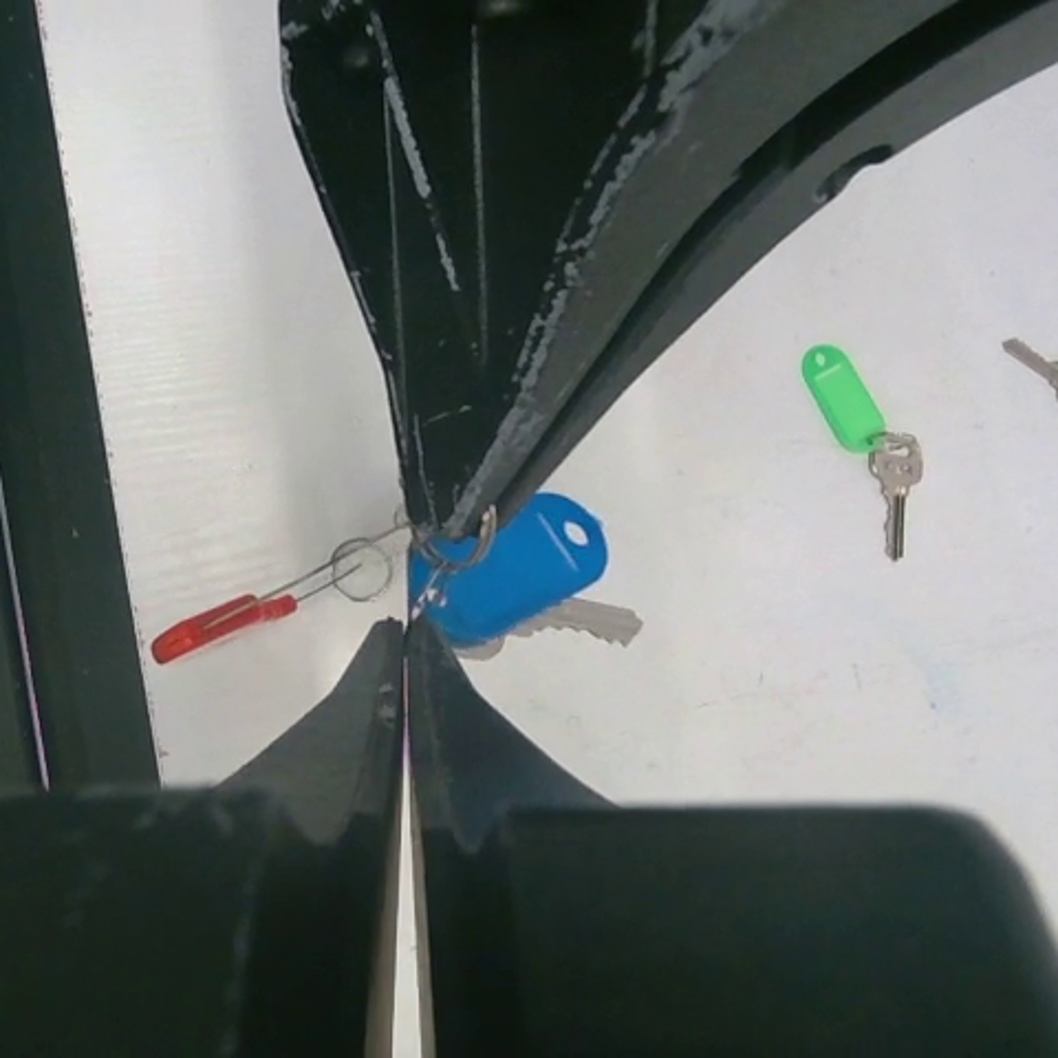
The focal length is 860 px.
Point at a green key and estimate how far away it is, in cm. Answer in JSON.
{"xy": [843, 397], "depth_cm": 35.3}
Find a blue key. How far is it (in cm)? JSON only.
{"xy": [545, 556], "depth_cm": 16.3}
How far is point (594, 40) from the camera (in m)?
0.093
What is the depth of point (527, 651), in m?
0.313
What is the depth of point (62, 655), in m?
0.281
